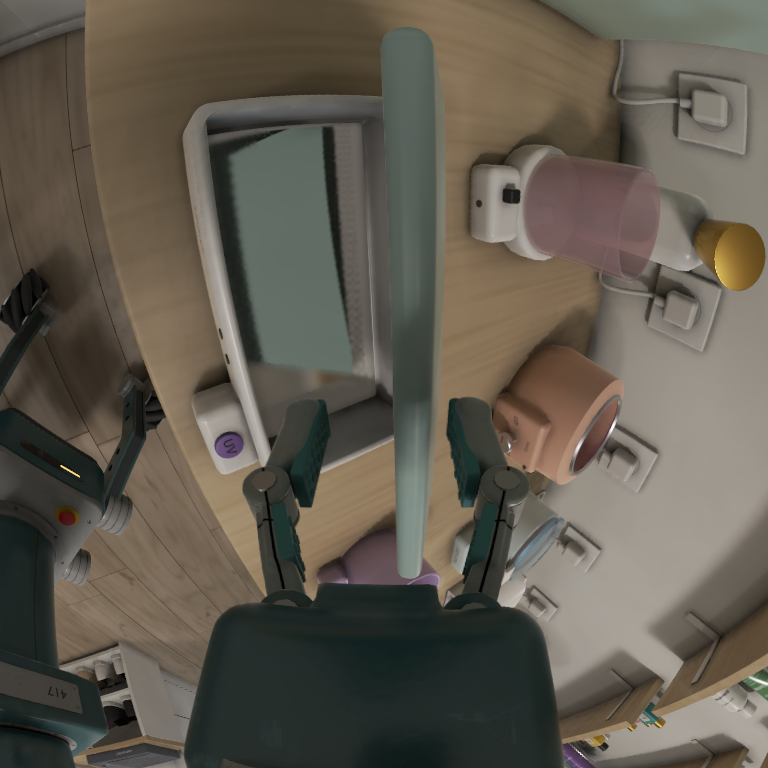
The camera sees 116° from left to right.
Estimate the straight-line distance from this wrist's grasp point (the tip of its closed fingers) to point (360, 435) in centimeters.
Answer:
13.9

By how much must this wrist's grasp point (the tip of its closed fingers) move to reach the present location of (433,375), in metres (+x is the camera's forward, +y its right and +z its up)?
(-0.011, 0.013, 0.018)

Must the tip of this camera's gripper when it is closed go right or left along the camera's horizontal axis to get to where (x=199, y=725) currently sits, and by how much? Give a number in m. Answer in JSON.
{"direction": "left", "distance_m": 0.028}

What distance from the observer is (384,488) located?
1.195 ft

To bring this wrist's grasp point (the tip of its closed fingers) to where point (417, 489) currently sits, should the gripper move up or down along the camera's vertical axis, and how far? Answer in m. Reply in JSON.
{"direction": "down", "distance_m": 0.021}

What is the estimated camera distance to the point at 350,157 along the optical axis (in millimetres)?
192

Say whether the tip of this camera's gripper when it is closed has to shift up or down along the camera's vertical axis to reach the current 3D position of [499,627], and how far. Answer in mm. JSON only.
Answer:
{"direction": "down", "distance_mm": 22}

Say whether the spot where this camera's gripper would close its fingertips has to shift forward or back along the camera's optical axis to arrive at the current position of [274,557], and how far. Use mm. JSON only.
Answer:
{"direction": "back", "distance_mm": 44}

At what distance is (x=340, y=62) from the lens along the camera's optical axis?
0.534 ft

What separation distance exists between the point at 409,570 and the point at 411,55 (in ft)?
0.619

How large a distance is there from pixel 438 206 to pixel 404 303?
2.8 centimetres

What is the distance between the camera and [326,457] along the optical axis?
0.784 feet

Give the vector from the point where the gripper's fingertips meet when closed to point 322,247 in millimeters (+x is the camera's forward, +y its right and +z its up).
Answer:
(92, -37, 96)

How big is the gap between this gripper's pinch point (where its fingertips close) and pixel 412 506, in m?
0.035

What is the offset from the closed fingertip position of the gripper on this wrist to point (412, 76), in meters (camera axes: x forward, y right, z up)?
(-0.057, 0.005, 0.081)

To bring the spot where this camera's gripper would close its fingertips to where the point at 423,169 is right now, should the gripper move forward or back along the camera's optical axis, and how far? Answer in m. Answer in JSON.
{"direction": "back", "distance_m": 0.045}

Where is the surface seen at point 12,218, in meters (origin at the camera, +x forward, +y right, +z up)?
(0.505, -0.849, 0.378)

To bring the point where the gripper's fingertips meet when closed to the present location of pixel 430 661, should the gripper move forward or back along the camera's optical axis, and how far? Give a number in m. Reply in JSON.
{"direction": "back", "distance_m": 0.075}

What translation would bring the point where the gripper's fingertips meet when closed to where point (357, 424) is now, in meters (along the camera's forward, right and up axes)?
(0.147, -0.020, -0.013)
